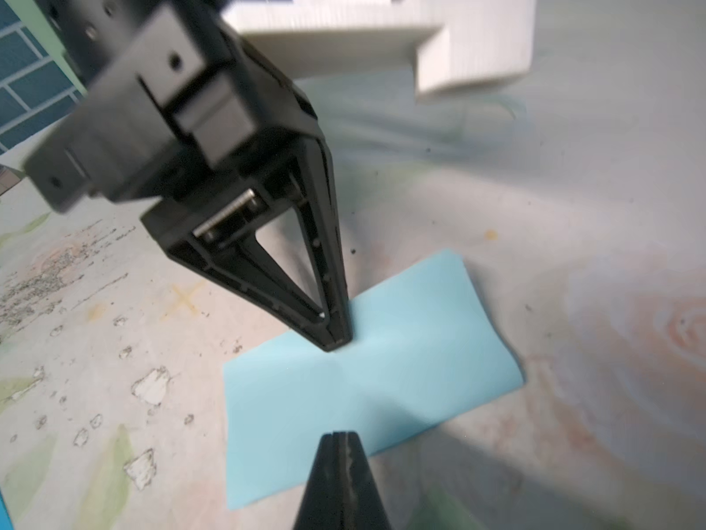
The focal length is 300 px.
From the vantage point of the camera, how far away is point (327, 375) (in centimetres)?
13.1

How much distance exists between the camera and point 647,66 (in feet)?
0.723

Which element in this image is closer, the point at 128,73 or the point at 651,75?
the point at 128,73

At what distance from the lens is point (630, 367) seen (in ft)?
0.388

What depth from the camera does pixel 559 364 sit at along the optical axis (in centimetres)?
12.2

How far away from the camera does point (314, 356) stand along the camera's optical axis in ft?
0.451

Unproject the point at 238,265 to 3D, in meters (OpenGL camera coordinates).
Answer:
(-0.046, 0.000, -0.114)

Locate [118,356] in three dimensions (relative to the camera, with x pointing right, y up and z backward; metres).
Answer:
(-0.133, -0.048, -0.157)

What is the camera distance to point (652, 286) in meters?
0.134

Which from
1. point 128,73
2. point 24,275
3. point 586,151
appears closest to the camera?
point 128,73

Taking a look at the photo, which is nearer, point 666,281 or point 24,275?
point 666,281

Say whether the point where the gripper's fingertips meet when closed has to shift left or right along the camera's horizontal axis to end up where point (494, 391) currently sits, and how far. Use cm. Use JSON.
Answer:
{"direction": "right", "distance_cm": 6.1}

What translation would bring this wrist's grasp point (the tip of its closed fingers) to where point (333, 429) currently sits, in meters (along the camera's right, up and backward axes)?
(-0.002, -0.009, -0.026)

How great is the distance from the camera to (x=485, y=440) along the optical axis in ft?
0.363

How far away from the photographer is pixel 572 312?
0.436 ft

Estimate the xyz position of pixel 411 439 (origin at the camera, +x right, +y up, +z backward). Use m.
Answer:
(0.022, -0.062, -0.114)

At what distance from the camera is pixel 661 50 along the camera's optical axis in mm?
227

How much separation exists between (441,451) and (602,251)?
114mm

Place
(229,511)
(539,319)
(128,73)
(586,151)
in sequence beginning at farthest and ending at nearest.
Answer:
1. (586,151)
2. (539,319)
3. (229,511)
4. (128,73)

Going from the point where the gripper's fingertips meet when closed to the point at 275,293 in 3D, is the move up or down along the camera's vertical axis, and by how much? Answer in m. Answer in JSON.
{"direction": "up", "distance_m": 0.042}

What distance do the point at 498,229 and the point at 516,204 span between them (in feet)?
0.065

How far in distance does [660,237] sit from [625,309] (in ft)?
0.141

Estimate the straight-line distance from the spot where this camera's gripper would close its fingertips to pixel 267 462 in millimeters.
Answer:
42

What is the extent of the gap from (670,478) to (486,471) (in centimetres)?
5.4

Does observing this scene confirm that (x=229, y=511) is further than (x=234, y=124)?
Yes

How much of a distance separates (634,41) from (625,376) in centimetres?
25.1

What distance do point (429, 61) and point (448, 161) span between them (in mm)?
110
